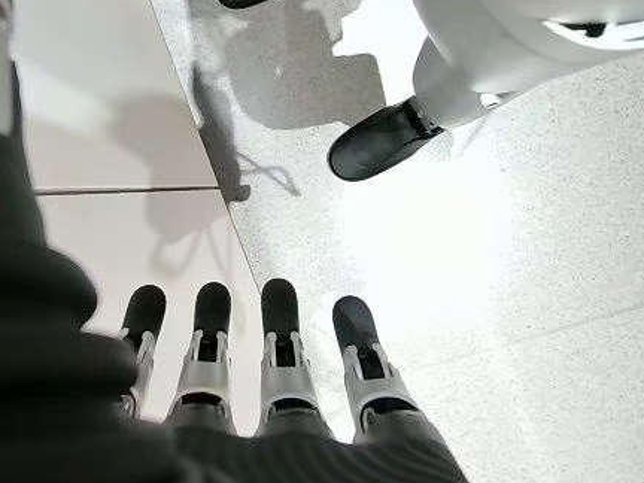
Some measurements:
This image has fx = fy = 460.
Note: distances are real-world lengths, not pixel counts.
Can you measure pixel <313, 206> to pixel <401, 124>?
approximately 13.7 cm
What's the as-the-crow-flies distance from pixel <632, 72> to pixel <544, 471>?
approximately 45.6 cm
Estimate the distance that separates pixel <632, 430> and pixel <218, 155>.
approximately 54.7 cm
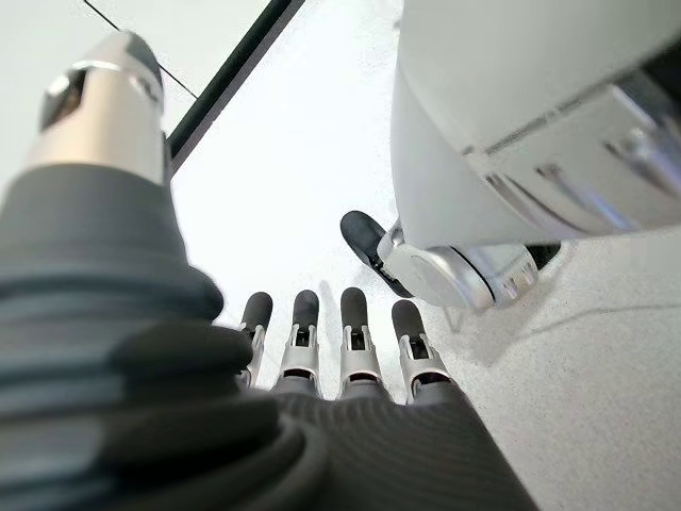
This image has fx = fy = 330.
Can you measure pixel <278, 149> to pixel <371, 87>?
approximately 21.5 cm
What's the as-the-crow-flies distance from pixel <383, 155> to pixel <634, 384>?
approximately 51.6 cm
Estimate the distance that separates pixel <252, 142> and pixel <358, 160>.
approximately 21.8 cm
